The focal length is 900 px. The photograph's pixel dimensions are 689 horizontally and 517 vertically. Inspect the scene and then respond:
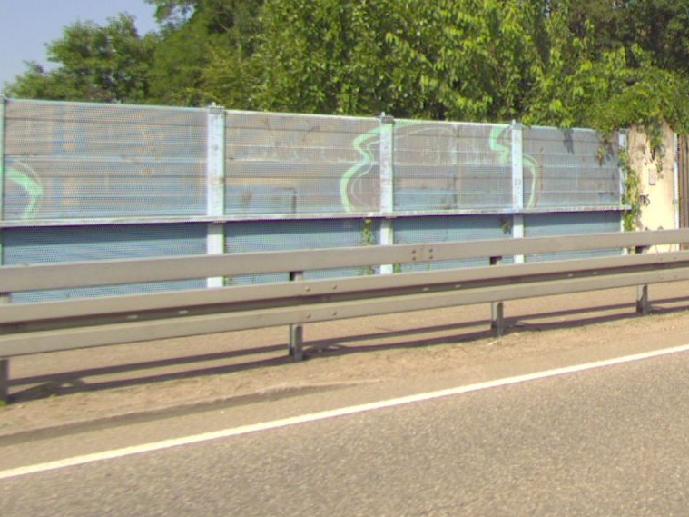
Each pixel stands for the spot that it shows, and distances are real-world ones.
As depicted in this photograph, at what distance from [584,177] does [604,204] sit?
459 millimetres

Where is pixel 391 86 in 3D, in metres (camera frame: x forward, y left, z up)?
(12.96, -0.67, 2.36)

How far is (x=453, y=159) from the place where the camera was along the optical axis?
11089 mm

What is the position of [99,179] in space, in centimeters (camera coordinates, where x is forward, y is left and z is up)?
(920, 226, 75)

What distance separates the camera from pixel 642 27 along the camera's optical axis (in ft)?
139

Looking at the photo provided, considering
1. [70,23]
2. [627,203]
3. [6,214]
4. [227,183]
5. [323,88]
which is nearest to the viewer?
[6,214]

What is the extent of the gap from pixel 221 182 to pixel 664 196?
6778 millimetres

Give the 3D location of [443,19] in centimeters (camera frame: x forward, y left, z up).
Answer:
(1297, -142, 334)

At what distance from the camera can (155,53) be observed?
120 ft

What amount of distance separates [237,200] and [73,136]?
66.0 inches

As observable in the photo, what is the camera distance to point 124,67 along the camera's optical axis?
40.9m

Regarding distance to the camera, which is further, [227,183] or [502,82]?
[502,82]

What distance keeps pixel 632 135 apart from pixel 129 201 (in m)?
7.05

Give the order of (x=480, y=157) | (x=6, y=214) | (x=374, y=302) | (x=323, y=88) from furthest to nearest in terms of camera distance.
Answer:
(x=323, y=88) > (x=480, y=157) > (x=6, y=214) > (x=374, y=302)

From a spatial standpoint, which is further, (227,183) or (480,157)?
(480,157)

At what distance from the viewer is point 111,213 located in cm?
929

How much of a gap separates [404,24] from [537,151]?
124 inches

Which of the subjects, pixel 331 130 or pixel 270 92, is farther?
pixel 270 92

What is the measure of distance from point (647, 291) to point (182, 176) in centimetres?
562

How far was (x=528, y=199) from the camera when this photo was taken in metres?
11.7

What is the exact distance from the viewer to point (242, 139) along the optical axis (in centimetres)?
984

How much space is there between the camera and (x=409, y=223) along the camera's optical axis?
1084 centimetres

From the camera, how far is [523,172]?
11.7 m
